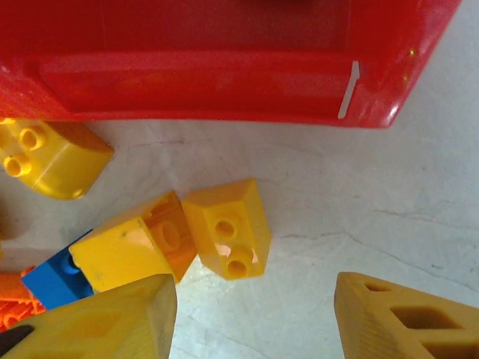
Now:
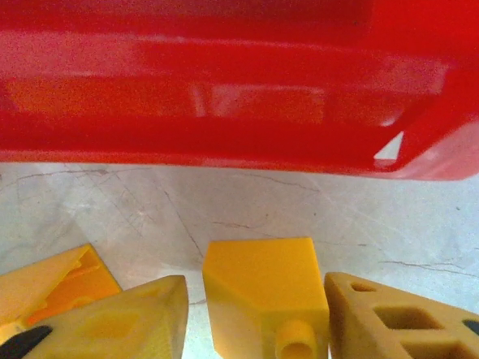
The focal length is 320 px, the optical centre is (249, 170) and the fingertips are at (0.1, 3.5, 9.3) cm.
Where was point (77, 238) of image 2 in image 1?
[161, 188]
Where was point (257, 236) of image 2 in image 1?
[282, 188]
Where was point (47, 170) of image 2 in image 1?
[147, 141]
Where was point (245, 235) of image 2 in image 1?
[273, 186]
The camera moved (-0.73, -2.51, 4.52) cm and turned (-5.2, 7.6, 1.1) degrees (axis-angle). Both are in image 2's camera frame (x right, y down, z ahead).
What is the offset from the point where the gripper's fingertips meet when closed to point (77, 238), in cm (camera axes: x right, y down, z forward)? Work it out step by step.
Same point in image 1: (161, 188)
Lens distortion: small
Without the rotation = (161, 188) rotated by (5.2, -7.6, -1.1) degrees = (114, 161)
Shift in y = 161 - 238 = -77 px
Pixels from centre = 161 - 170 = -9 px
Depth = (focal length * move down - pixels from centre * move ahead) / shift = (320 * (-2.51) - (-9) * 4.52) / (-77) = (-803.2 - (-40.68)) / (-77) = -762.52 / (-77) = 9.9 cm
Right of the camera = (x - centre x) * depth / focal length = (77 - 249) * 9.9 / 320 = -5.3 cm
Down from the camera = (y - centre y) * depth / focal length = (238 - 170) * 9.9 / 320 = 2.1 cm
From the fingertips = (right, down, depth) - fingertips = (-5.3, 2.1, 9.9) - (0.1, 3.5, 9.3) = (-5.4, -1.4, 0.6) cm
Between the fingers? no
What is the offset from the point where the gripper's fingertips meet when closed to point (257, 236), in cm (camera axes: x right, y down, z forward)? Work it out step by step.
Same point in image 1: (282, 188)
Lens distortion: small
Without the rotation = (282, 188) rotated by (5.2, -7.6, -1.1) degrees = (239, 159)
Shift in y = 159 - 236 = -77 px
Pixels from centre = 159 - 170 = -11 px
Depth = (focal length * move down - pixels from centre * move ahead) / shift = (320 * (-2.51) - (-11) * 4.52) / (-77) = (-803.2 - (-49.72)) / (-77) = -753.48 / (-77) = 9.8 cm
Right of the camera = (x - centre x) * depth / focal length = (257 - 249) * 9.8 / 320 = 0.2 cm
Down from the camera = (y - centre y) * depth / focal length = (236 - 170) * 9.8 / 320 = 2.0 cm
From the fingertips = (right, down, depth) - fingertips = (0.2, 2.0, 9.8) - (0.1, 3.5, 9.3) = (0.1, -1.5, 0.5) cm
Between the fingers? maybe
